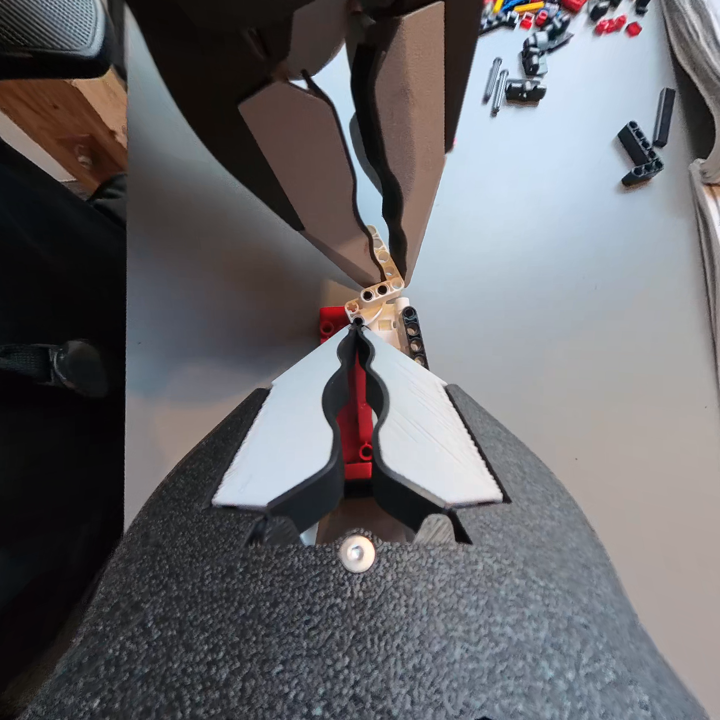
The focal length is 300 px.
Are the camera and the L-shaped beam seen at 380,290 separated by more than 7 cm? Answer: yes
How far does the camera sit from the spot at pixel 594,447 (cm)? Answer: about 16.1 cm
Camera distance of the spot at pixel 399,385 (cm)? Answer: about 9.8 cm
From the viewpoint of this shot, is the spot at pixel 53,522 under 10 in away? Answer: yes
